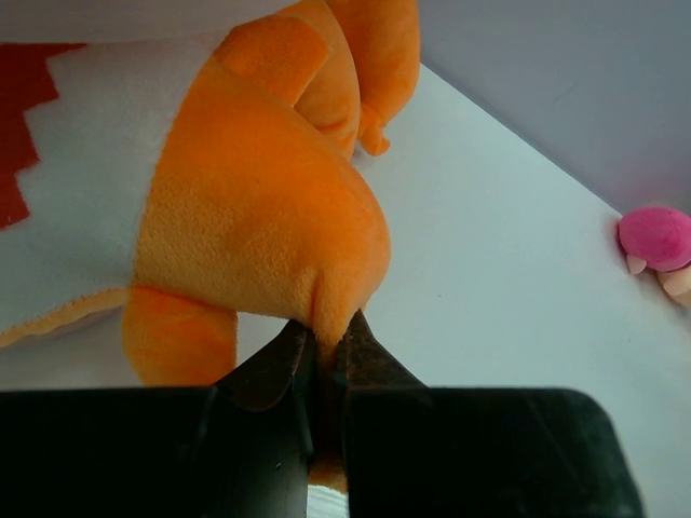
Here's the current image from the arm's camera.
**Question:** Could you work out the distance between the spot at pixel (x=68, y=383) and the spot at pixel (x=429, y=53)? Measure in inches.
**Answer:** approx 16.9 inches

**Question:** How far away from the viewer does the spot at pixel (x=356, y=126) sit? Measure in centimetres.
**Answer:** Somewhere near 25.2 centimetres.

